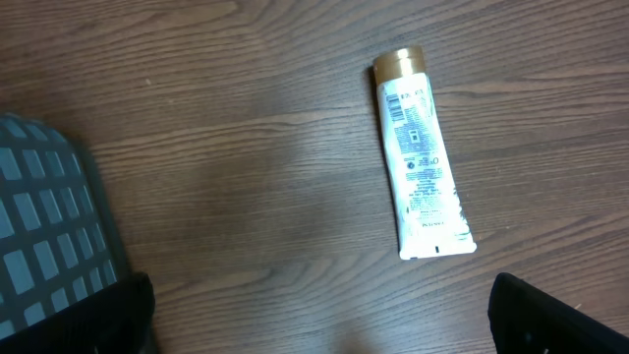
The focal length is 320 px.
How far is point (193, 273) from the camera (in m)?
0.349
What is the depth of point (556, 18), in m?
0.336
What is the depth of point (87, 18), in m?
0.324
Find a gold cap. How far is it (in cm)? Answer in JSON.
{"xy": [400, 63], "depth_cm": 29.3}
